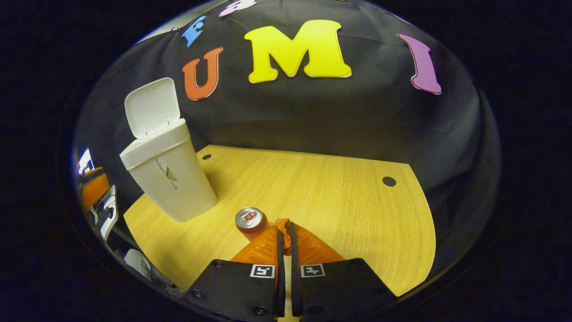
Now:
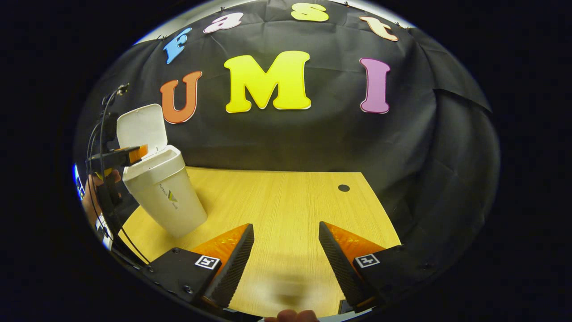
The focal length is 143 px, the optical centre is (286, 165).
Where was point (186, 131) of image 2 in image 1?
[208, 106]
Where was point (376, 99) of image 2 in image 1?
[427, 77]
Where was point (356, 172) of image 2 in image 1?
[404, 164]
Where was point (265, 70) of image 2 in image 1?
[291, 38]
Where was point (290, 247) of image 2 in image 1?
hidden
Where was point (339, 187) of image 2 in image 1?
[384, 179]
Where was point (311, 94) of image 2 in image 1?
[350, 62]
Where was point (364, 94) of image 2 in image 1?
[414, 68]
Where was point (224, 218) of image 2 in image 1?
[235, 205]
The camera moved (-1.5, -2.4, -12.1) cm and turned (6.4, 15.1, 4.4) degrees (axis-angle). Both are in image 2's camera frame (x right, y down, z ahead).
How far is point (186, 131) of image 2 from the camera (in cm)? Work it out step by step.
Match in image 1: (208, 106)
Lens distortion: too large to triangulate
Depth ≈ 58.9 cm
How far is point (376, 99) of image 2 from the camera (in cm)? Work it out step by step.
Match in image 1: (427, 77)
Lens distortion: too large to triangulate
Depth ≈ 45.8 cm
